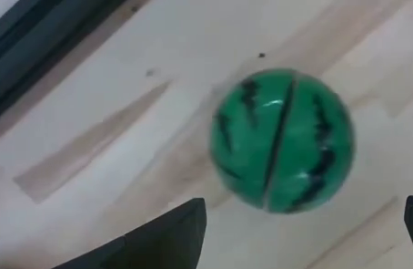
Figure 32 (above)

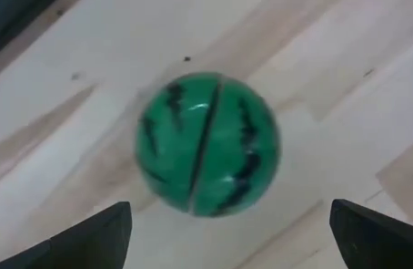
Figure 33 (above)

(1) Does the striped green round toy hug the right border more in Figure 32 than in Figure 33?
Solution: yes
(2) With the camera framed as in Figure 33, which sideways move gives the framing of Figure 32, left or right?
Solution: left
